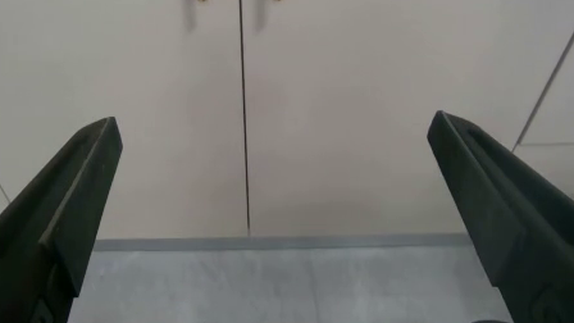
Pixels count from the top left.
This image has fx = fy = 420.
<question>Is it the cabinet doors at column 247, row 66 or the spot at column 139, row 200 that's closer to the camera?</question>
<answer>The cabinet doors at column 247, row 66</answer>
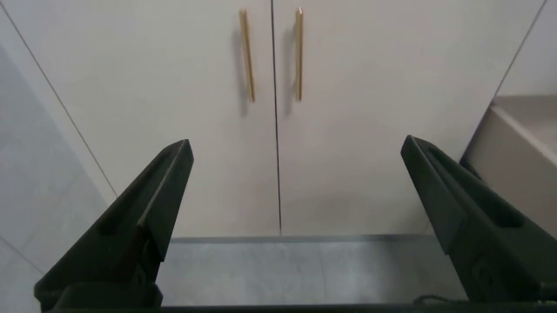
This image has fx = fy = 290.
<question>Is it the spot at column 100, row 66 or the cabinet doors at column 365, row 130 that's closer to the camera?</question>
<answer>The spot at column 100, row 66</answer>
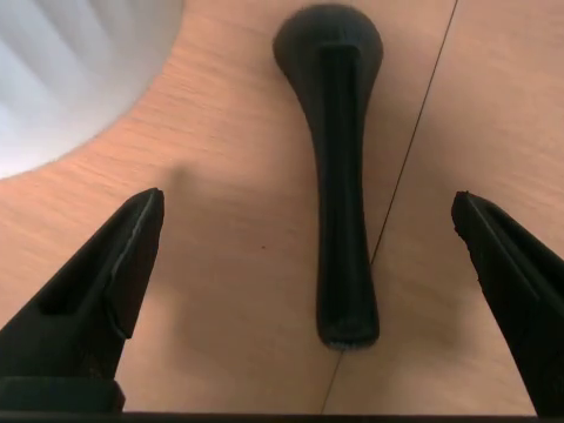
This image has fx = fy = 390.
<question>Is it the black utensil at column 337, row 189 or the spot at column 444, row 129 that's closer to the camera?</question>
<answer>The black utensil at column 337, row 189</answer>
